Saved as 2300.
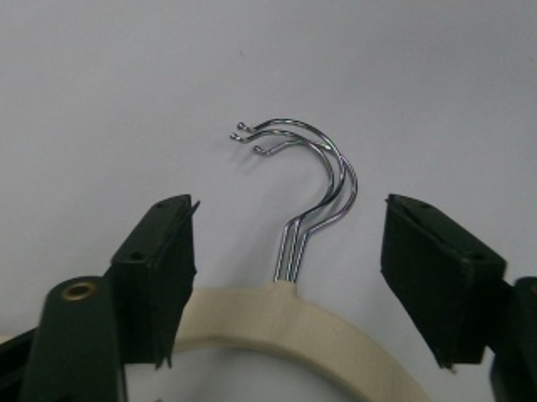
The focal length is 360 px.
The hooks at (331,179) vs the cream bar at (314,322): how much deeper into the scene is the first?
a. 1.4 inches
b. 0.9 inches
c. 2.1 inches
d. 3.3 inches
a. 1.4 inches
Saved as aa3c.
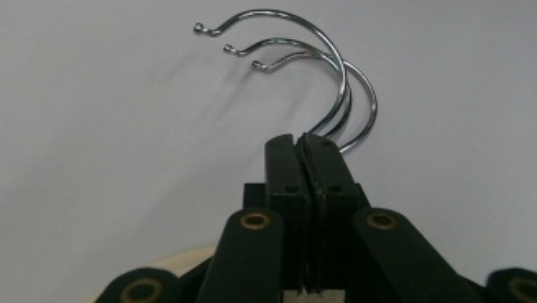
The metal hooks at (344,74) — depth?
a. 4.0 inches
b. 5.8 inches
b. 5.8 inches
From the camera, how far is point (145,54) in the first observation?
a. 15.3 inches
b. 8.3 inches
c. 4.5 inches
b. 8.3 inches
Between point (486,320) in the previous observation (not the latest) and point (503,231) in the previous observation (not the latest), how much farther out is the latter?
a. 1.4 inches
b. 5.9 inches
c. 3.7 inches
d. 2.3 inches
c. 3.7 inches
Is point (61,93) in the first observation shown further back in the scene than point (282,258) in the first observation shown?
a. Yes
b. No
a. Yes
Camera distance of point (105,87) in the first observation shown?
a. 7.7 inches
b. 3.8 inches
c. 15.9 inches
a. 7.7 inches
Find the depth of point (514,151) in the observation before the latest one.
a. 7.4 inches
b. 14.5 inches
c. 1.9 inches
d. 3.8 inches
a. 7.4 inches
